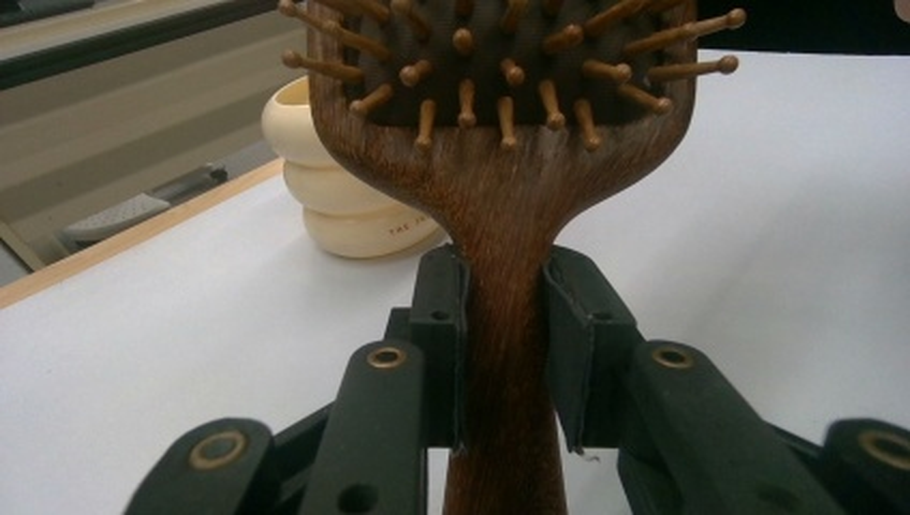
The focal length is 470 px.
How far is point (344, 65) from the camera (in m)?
0.081
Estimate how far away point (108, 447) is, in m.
0.210
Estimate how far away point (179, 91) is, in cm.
122.6
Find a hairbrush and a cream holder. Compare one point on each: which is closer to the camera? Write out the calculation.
Hairbrush: pixel (503, 106), depth: about 7.8 cm
Cream holder: pixel (361, 224), depth: about 27.2 cm
Comparison: 7.8 < 27.2
Closer: hairbrush
